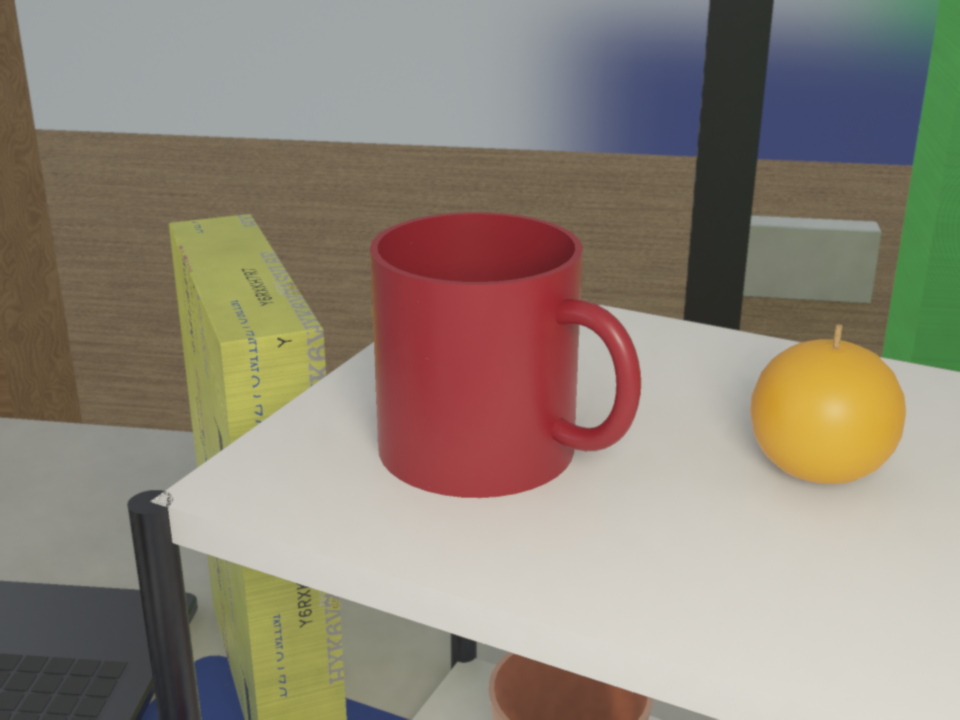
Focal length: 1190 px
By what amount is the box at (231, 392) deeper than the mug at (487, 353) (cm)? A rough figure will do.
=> 16
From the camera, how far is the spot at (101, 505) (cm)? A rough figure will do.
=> 104
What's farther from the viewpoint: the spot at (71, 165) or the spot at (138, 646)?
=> spot at (71, 165)
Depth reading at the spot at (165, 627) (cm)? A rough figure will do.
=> 50
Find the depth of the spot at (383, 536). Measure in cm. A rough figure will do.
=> 47
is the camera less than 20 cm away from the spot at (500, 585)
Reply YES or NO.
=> NO
